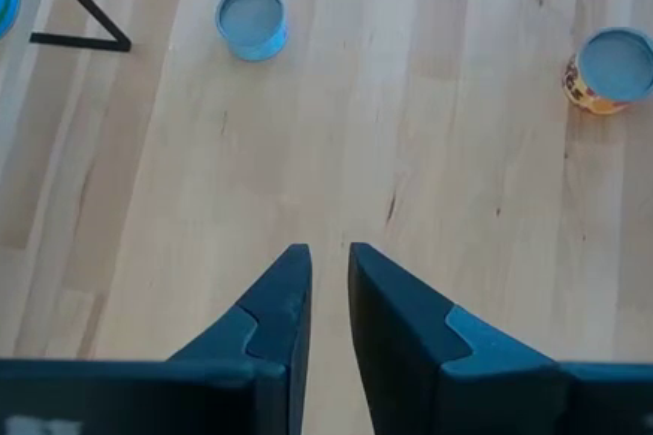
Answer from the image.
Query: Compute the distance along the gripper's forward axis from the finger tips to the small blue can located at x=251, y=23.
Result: Something like 37.7cm.
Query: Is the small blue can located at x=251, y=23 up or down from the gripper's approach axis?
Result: Shift up.
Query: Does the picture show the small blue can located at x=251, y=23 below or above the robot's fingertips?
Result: The small blue can located at x=251, y=23 appears above the robot's fingertips in the picture.
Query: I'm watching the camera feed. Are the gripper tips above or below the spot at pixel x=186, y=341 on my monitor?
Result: The gripper tips appear above the spot at pixel x=186, y=341 in the picture.
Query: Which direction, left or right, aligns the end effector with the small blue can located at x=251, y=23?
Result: Left.
